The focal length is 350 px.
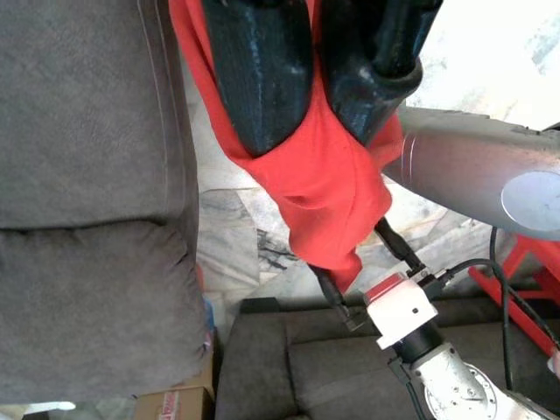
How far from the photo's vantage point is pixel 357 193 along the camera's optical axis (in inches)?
3.37

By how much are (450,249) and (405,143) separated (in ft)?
3.420

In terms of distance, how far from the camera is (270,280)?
4.083 ft

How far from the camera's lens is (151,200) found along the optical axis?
49.9 cm

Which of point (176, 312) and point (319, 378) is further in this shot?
point (319, 378)

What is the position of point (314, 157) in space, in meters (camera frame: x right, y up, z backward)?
(0.006, 0.010, -0.067)

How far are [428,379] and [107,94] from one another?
0.435 m

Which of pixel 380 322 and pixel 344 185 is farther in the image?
pixel 380 322

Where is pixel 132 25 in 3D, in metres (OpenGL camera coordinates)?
(-0.167, 0.206, -0.384)

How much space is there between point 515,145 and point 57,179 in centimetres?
49.0

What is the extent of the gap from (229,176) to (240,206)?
0.110 m

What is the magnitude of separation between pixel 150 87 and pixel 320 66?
0.424 metres

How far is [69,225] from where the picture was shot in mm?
486

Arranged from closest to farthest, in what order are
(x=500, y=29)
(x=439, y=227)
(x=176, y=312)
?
(x=176, y=312), (x=500, y=29), (x=439, y=227)

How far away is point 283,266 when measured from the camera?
1.209 metres

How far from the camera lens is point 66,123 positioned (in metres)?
0.394

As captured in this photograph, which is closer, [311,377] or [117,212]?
[117,212]

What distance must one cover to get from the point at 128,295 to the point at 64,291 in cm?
7.9

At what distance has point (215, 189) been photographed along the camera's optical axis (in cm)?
99.3

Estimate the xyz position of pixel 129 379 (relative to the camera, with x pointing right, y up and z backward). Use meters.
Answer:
(-0.220, -0.246, -0.499)

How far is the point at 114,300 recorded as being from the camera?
0.452m

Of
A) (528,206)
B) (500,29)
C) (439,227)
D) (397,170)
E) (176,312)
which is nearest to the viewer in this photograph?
(528,206)

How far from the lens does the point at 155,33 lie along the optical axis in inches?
16.56
